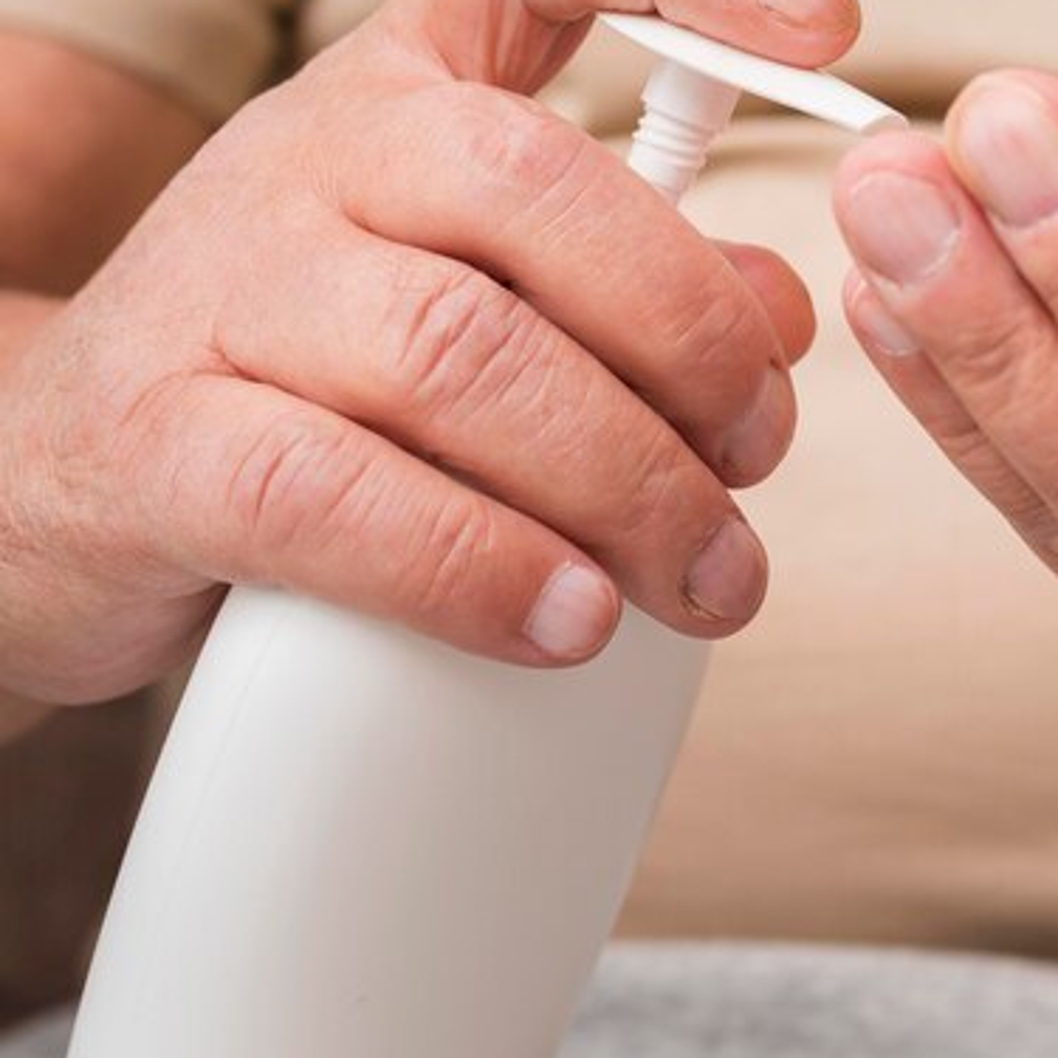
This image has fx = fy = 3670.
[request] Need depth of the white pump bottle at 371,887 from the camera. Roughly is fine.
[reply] About 47cm.
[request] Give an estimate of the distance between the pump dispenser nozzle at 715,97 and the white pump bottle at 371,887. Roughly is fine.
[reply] About 11cm.
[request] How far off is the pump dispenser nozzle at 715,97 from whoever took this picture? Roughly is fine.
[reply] About 48cm.
